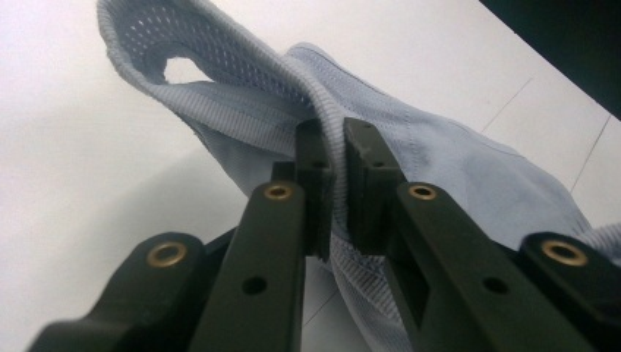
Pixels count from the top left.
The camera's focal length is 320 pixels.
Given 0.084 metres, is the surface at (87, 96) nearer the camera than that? no
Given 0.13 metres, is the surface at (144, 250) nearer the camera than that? yes
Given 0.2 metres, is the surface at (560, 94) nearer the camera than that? no
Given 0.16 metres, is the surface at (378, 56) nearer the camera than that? no
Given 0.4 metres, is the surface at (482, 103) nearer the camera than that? yes
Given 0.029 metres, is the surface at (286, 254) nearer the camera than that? no
